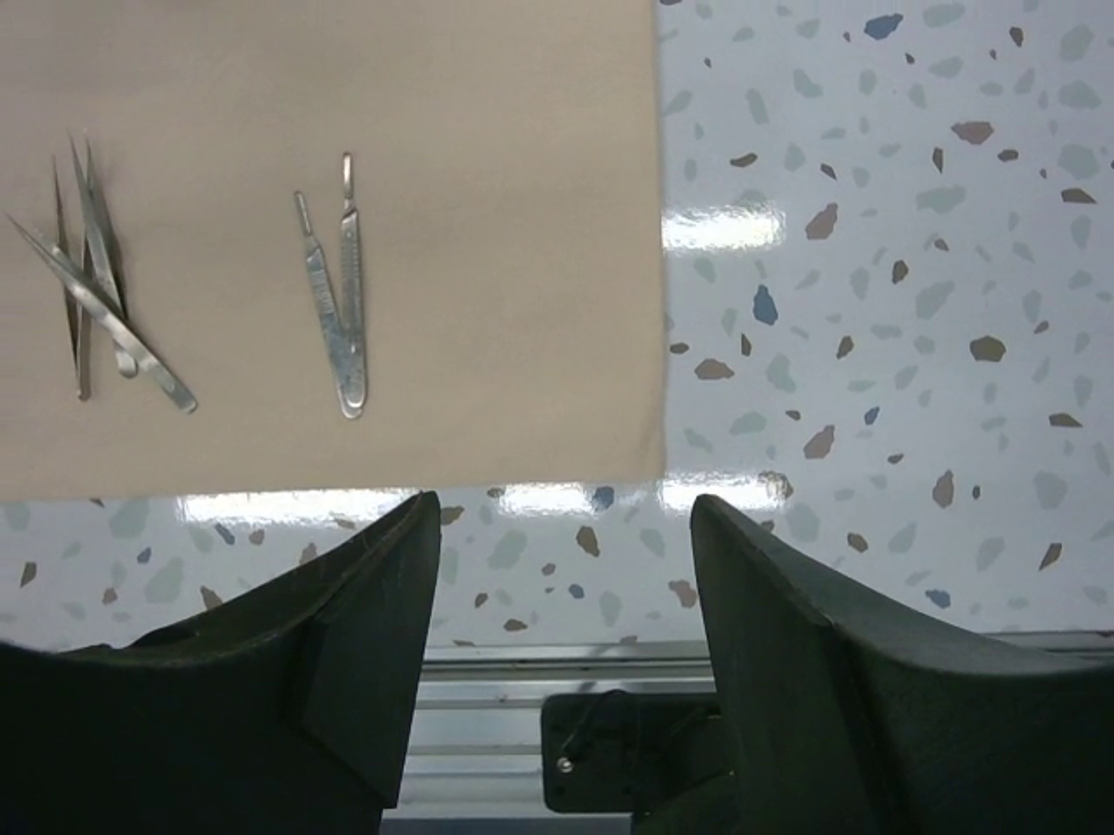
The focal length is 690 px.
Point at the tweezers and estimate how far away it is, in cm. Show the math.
Pixel: (87, 291)
Edges: (31, 231), (194, 410)
Size in pixels = √((194 − 31)² + (410 − 231)²) = 242 px
Physical size ≈ 13.2 cm
Depth = focal length × physical size / size in pixels = 690 × 13.2 / 242 = 37.6 cm
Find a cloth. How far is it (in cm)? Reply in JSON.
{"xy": [496, 120], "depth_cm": 36.2}
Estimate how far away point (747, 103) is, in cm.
35.8
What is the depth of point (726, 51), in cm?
35.5
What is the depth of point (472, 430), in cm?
38.5
